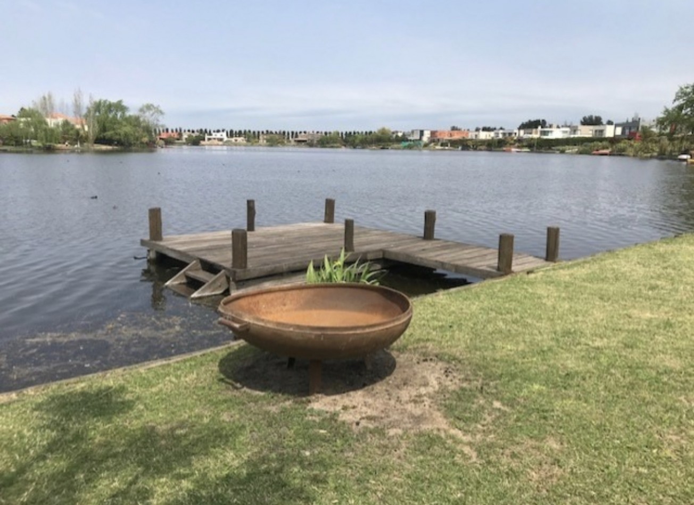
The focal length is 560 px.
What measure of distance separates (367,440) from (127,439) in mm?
1882

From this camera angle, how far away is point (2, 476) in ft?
12.8

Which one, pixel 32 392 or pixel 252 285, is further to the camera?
pixel 252 285

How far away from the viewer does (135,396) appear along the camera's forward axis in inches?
207

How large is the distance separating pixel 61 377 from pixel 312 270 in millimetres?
3894

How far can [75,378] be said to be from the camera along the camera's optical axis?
20.3 feet

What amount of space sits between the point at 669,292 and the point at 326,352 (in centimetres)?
670

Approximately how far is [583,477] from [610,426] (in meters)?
0.86

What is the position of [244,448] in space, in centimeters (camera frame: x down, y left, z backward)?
(149, 78, -424)

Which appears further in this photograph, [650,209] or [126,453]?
[650,209]

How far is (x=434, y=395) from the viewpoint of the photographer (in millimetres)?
5203

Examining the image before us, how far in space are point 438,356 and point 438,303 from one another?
101 inches

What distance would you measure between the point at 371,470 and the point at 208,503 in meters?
1.13

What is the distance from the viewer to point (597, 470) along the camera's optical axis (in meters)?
3.96

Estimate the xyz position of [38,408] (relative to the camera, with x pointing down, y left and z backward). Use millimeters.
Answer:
(1412, 2788, -5051)

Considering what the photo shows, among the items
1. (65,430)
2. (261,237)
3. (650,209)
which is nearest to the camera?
(65,430)

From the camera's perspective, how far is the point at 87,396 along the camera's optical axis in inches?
210

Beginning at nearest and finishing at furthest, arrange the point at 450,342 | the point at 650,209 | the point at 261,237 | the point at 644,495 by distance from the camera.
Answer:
the point at 644,495 → the point at 450,342 → the point at 261,237 → the point at 650,209

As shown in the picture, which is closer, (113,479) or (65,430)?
(113,479)

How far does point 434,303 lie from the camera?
8719 mm

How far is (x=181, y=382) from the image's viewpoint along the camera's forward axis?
5.59 metres

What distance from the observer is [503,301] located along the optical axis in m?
8.65

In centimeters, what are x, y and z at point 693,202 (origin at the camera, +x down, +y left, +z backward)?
(-321, -2211, -3569)
